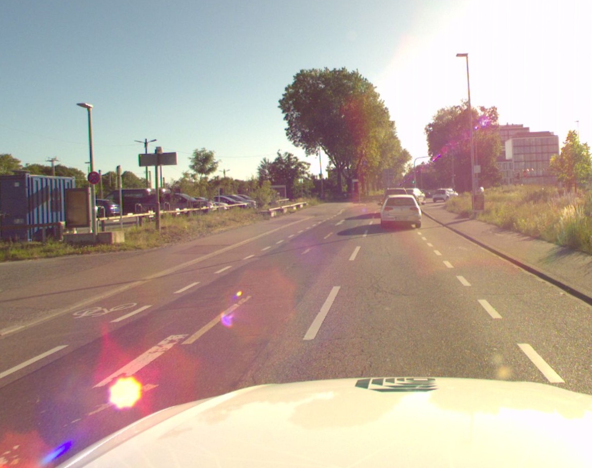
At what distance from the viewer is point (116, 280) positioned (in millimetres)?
11861

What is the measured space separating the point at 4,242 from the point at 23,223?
839 millimetres

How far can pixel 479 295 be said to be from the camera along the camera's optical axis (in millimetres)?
7108

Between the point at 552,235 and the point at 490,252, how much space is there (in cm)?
299

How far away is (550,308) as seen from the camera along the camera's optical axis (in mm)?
6114

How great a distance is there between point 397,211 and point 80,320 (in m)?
14.5

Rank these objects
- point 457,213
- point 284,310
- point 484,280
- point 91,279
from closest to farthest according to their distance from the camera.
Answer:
point 284,310
point 484,280
point 91,279
point 457,213

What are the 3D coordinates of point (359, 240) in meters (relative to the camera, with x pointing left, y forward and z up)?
(-2.23, 16.41, -0.21)

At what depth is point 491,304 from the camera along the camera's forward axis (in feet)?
21.1

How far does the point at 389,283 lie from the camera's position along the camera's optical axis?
842 cm

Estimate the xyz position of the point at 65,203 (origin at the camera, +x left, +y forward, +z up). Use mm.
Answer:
(8105, 19720, 1168)

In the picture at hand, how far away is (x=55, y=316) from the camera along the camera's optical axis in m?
8.70

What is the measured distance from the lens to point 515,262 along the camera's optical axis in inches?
400

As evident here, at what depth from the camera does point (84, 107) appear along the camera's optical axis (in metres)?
16.7

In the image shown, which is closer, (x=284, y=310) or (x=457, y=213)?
(x=284, y=310)

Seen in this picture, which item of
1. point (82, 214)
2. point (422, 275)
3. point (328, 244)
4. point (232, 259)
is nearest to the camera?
point (422, 275)

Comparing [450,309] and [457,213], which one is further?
[457,213]

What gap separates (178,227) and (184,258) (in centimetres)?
769

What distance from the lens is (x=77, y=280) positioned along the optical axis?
12.0 meters

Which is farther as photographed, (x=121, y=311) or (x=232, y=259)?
(x=232, y=259)

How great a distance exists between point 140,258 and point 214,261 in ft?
8.75

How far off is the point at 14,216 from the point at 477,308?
16.4 m

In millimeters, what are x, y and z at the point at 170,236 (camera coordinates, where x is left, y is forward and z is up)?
(4714, 20670, -49)
